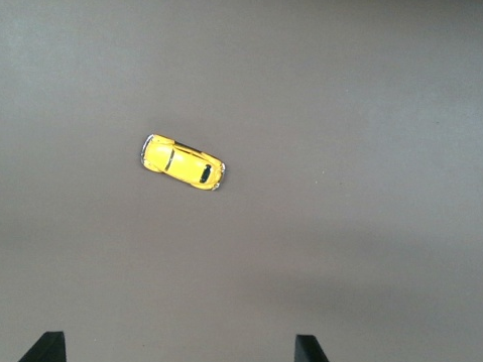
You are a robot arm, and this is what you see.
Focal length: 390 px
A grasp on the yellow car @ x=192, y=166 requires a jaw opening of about 5 cm.
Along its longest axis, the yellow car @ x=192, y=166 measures 11 cm.
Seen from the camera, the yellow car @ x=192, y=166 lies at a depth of 51 cm.
